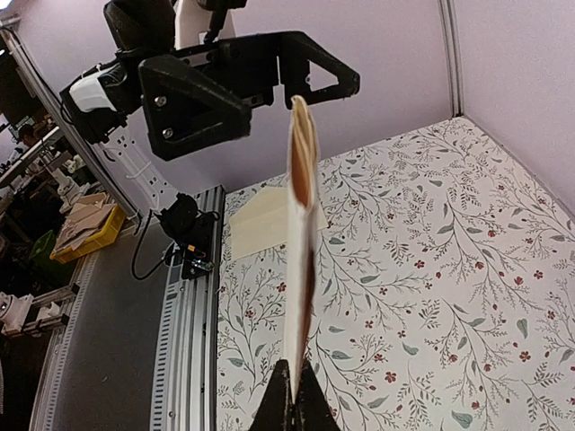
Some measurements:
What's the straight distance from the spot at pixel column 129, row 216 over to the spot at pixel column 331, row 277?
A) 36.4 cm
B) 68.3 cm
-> B
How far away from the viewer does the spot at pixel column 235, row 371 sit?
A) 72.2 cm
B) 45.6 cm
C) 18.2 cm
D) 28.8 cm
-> B
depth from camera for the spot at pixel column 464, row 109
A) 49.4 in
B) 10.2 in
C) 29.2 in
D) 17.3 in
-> C
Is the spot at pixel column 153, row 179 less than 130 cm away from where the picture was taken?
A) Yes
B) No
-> A
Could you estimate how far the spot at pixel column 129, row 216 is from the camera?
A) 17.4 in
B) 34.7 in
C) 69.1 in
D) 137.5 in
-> B
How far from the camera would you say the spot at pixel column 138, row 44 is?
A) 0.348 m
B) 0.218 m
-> B
